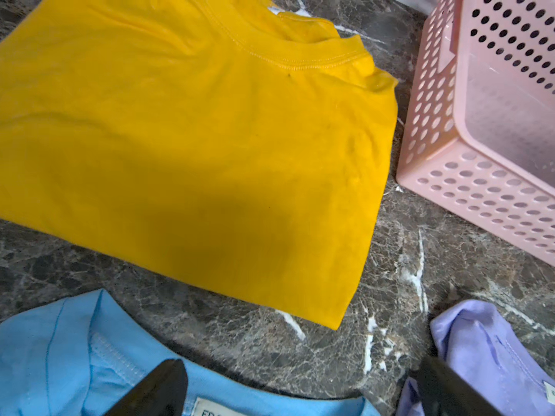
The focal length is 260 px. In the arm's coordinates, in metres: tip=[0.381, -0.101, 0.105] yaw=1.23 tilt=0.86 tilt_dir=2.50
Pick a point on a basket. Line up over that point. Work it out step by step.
Basket: at (517, 207)
Where the gripper would land: (259, 348)
Error right in the picture ≈ 0.202 m
Error up in the picture ≈ 0.099 m
Picture right, in the arm's axes = (cos(yaw), sin(yaw)) = (cos(1.23), sin(1.23)) = (0.334, 0.942)
Picture up, in the arm's axes = (-sin(yaw), cos(yaw)) = (-0.942, 0.334)
Move = error right × picture right + error up × picture up = 0.202 × (0.334, 0.942) + 0.099 × (-0.942, 0.334) = (-0.026, 0.223) m
Goal = tip + move = (0.381, -0.101) + (-0.026, 0.223) = (0.355, 0.122) m
Distance to move = √((-0.026)² + 0.223²) = 0.225 m
Lined up before moving (within 0.02 m)? 0.225 ≥ 0.02, so no
